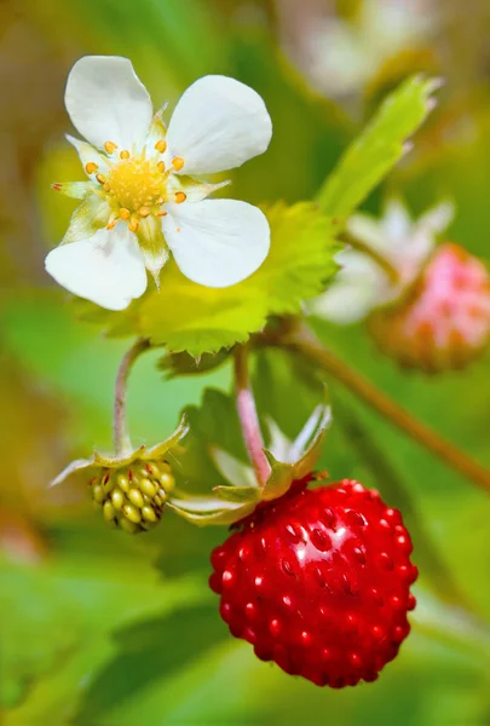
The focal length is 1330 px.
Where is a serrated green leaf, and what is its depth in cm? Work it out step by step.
Position in the image: (237, 301)
Edges: (109, 333), (336, 243)
Size in the image = √((336 − 109)² + (333 − 243)²) = 244 px
True size ≈ 1.7 cm
Distance = focal length × true size ÷ size in the image = 1330 × 1.7 ÷ 244 = 9.3 cm
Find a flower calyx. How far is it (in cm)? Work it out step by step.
Position in the image: (246, 482)
Edges: (186, 519), (330, 421)
Size in the image = √((330 − 186)² + (519 − 421)²) = 174 px
True size ≈ 1.1 cm
Distance = focal length × true size ÷ size in the image = 1330 × 1.1 ÷ 174 = 8.4 cm
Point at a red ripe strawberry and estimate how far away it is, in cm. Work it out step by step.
Position in the image: (318, 581)
Edges: (258, 506), (386, 661)
Size in the image = √((386 − 258)² + (661 − 506)²) = 201 px
True size ≈ 1.3 cm
Distance = focal length × true size ÷ size in the image = 1330 × 1.3 ÷ 201 = 8.6 cm
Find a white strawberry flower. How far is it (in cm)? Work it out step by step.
Position in the image: (157, 184)
Edges: (124, 307), (201, 78)
Size in the image = √((201 − 124)² + (307 − 78)²) = 242 px
True size ≈ 1.5 cm
Distance = focal length × true size ÷ size in the image = 1330 × 1.5 ÷ 242 = 8.2 cm
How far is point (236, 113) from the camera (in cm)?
8.3
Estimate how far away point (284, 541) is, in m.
0.085
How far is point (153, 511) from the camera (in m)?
0.082
